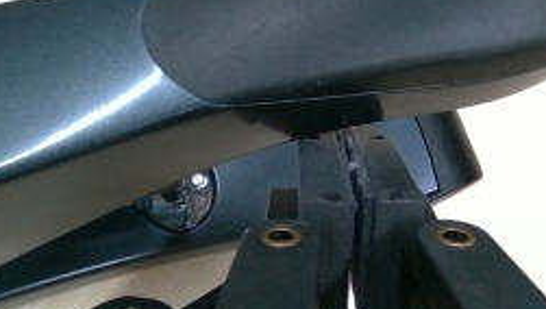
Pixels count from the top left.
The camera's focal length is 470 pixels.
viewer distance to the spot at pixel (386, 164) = 9 centimeters
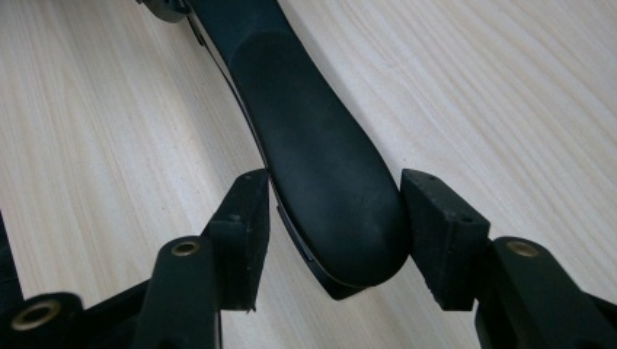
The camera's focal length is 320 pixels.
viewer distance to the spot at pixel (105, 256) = 19 centimeters
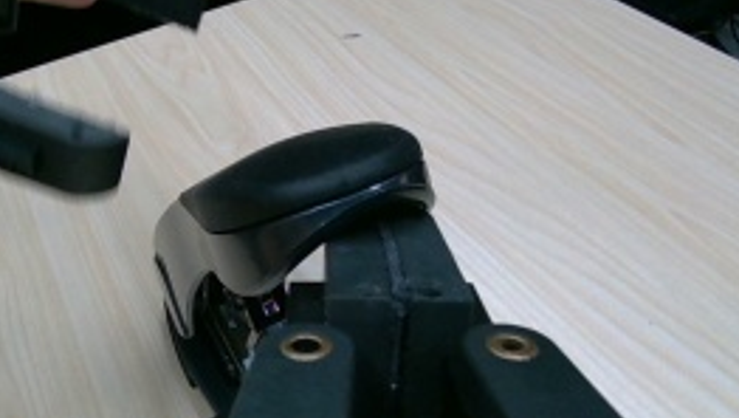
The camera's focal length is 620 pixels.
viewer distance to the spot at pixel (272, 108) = 44 centimeters
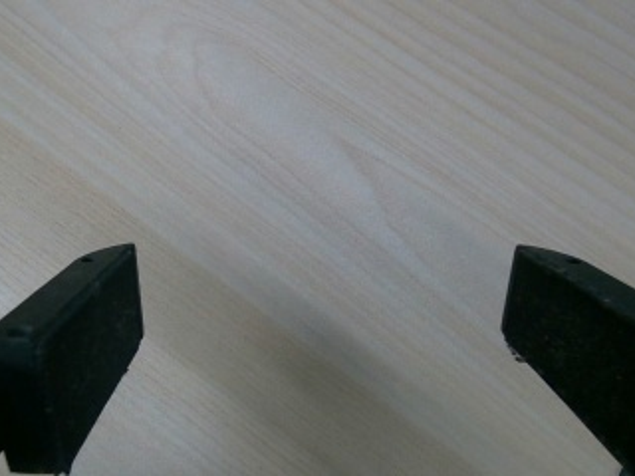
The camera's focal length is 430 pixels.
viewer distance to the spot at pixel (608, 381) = 7 centimeters
